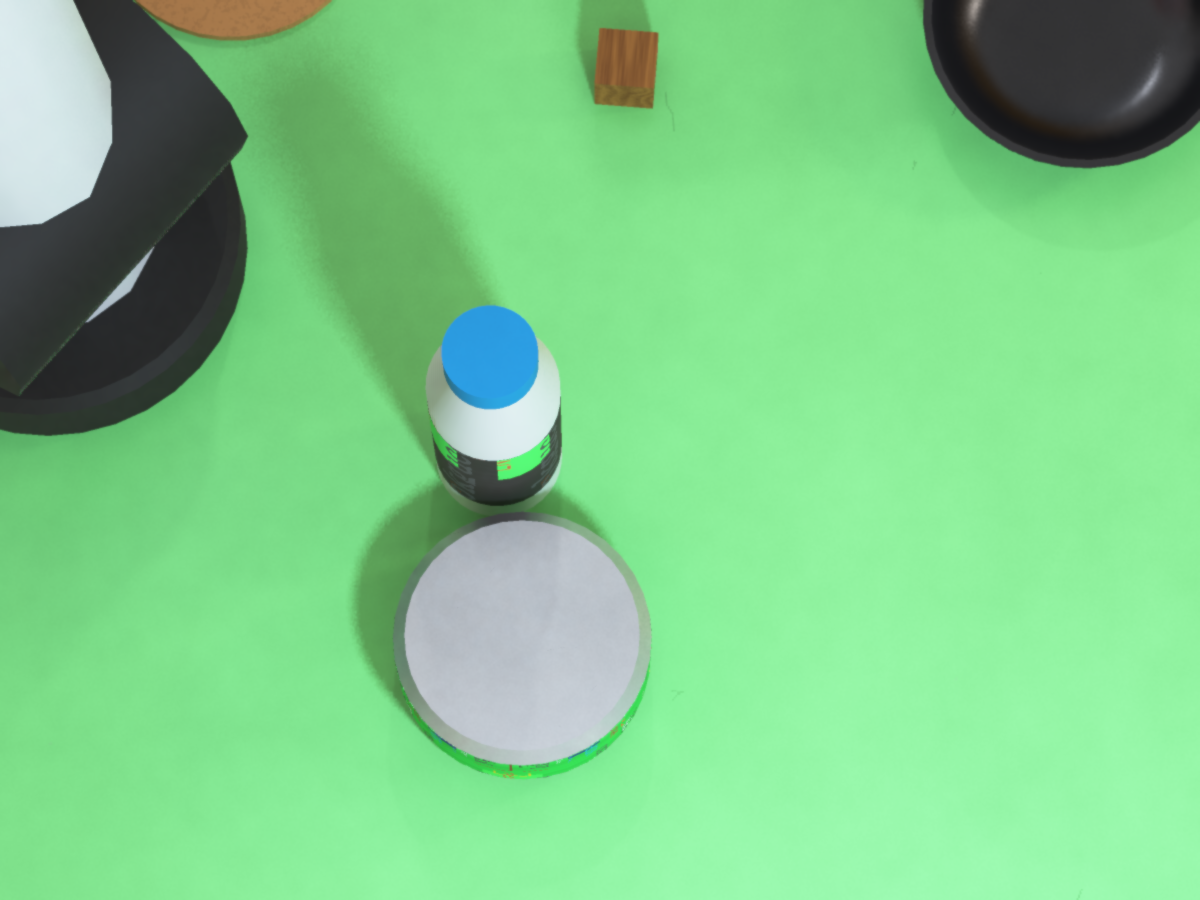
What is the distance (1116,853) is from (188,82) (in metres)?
0.396

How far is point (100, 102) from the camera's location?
118.0 centimetres

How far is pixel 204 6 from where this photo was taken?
1.348m

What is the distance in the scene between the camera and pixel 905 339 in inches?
52.02

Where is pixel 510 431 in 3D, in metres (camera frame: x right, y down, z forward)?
(-0.028, -0.006, 1.213)

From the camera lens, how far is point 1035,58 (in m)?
1.343

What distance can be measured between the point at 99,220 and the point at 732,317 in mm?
236

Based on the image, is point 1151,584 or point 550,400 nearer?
point 550,400

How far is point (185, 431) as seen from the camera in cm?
131.2

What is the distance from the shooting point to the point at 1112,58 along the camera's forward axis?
4.408 ft

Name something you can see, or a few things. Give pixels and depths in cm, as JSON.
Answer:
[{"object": "block", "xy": [626, 68], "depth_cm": 132.5}]

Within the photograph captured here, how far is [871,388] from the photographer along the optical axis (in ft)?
4.320

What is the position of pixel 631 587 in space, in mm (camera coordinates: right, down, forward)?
(10, 45, 1263)

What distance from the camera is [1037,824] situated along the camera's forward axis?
127.8cm

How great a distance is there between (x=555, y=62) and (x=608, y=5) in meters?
0.028

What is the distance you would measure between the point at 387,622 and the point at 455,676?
5.0 centimetres
